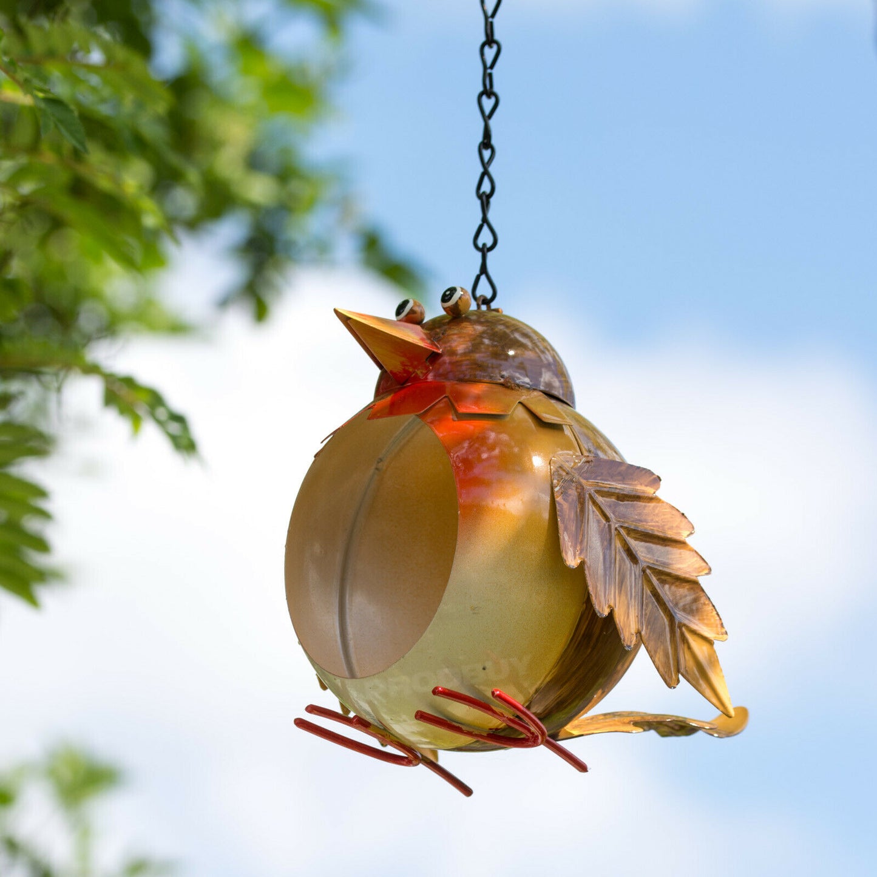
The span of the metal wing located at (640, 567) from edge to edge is 5cm.
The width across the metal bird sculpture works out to 21cm.
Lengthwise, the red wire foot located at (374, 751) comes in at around 8cm.
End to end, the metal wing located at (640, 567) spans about 13cm.
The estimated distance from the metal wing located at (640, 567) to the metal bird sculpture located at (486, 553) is 7cm.
